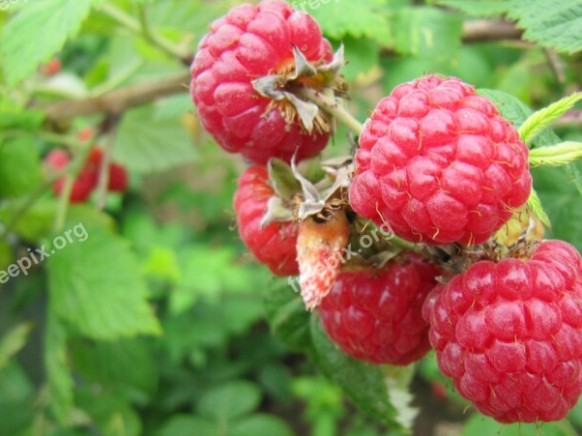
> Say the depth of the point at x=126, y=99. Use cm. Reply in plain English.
17.0 cm or so.
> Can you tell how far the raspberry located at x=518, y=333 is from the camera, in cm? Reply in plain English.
The depth is 10.2 cm.
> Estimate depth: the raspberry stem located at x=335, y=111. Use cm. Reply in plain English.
Somewhere near 10.6 cm.
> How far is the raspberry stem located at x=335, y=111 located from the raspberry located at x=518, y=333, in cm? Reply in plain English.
Straight line: 3.2 cm.
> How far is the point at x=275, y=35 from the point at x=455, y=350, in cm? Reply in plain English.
My estimate is 4.1 cm.
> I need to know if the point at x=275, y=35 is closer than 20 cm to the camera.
Yep.
